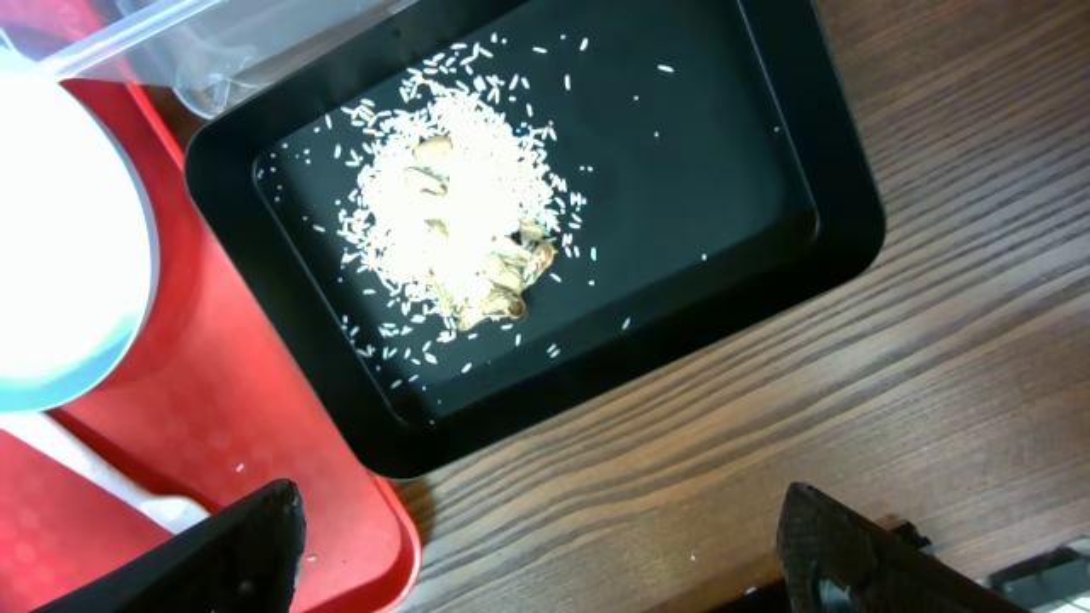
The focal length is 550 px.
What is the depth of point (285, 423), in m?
0.305
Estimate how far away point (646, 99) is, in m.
0.263
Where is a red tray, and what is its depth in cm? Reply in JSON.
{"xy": [201, 418], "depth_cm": 30.5}
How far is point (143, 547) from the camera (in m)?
0.326
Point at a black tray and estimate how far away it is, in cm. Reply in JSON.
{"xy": [736, 223], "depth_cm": 27.7}
